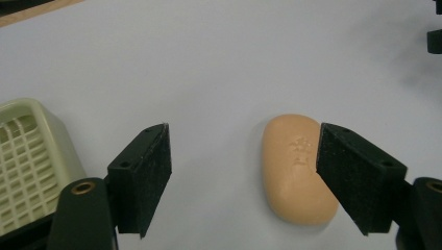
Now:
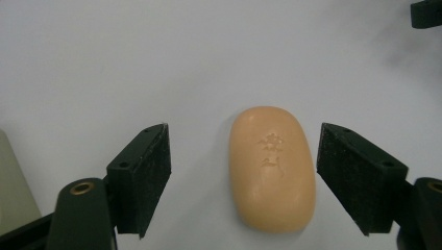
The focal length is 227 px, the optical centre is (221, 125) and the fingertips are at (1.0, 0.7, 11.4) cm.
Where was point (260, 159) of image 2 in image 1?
[291, 158]
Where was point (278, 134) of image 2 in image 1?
[307, 139]
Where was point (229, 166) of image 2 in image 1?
[262, 163]
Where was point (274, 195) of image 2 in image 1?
[304, 190]
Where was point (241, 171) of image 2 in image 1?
[274, 168]
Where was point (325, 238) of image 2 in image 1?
[347, 233]
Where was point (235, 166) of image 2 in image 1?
[267, 163]
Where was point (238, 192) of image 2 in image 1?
[271, 185]
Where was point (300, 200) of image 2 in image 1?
[328, 195]
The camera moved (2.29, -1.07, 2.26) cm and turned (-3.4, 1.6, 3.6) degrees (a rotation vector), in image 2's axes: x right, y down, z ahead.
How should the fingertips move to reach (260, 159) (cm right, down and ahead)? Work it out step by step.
Match in image 1: (291, 158)
Lens distortion: small
Without the rotation = (291, 158) rotated by (3.4, -1.6, -3.6) degrees = (285, 140)
Disparity in x = 285 - 260 = 25 px
Pixels from centre = 285 - 221 = 64 px
Depth = (focal length * move right - pixels from centre * move ahead) / disparity = (227 * 2.29 - 64 * 2.26) / 25 = (519.83 - 144.64) / 25 = 375.19 / 25 = 15.0 cm
Right of the camera = (x - centre x) * depth / focal length = (260 - 221) * 15.0 / 227 = 2.6 cm
Down from the camera = (y - centre y) * depth / focal length = (159 - 125) * 15.0 / 227 = 2.2 cm
From the fingertips = (right, down, depth) - fingertips = (2.6, 2.2, 15.0) - (1.0, 0.7, 11.4) = (1.6, 1.5, 3.6) cm
Would the fingertips close on that exact spot? no
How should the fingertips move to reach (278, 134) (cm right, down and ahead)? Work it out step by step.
Match in image 1: (307, 139)
Lens distortion: small
Without the rotation = (307, 139) rotated by (3.4, -1.6, -3.6) degrees = (300, 120)
Disparity in x = 300 - 278 = 22 px
Pixels from centre = 300 - 221 = 79 px
Depth = (focal length * move right - pixels from centre * move ahead) / disparity = (227 * 2.29 - 79 * 2.26) / 22 = (519.83 - 178.54) / 22 = 341.29 / 22 = 15.5 cm
Right of the camera = (x - centre x) * depth / focal length = (278 - 221) * 15.5 / 227 = 3.9 cm
Down from the camera = (y - centre y) * depth / focal length = (134 - 125) * 15.5 / 227 = 0.6 cm
From the fingertips = (right, down, depth) - fingertips = (3.9, 0.6, 15.5) - (1.0, 0.7, 11.4) = (2.9, -0.1, 4.1) cm
Would the fingertips close on that exact spot? no
